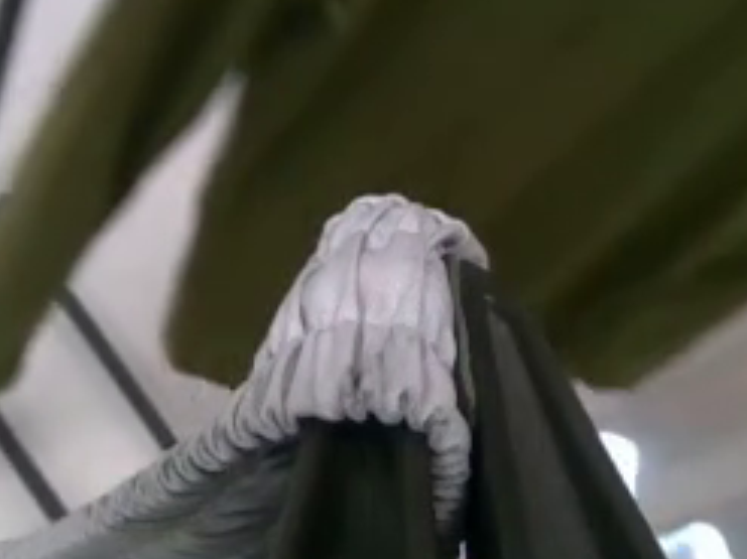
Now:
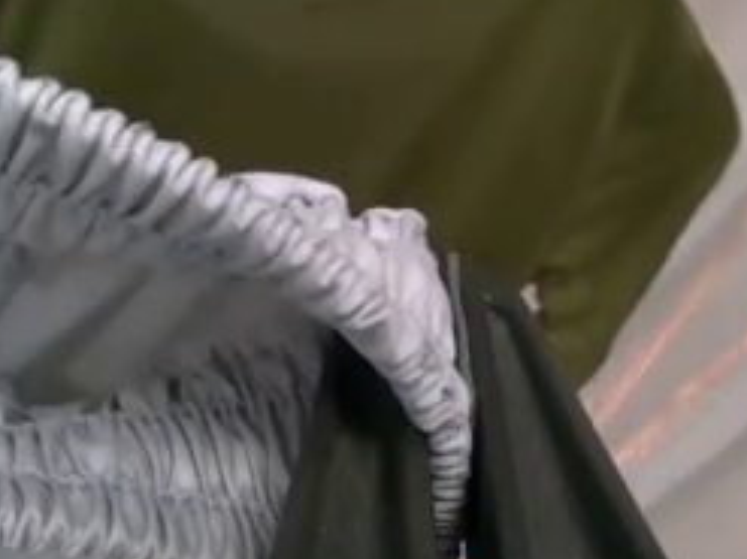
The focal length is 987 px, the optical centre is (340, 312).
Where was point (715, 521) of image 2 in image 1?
out of view
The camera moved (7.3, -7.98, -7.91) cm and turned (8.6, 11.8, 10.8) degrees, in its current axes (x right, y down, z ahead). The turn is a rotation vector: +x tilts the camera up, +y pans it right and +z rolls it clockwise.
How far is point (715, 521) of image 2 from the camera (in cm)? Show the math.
In image 1: out of view, so can't triangulate
Depth by eye ~ 114.2 cm
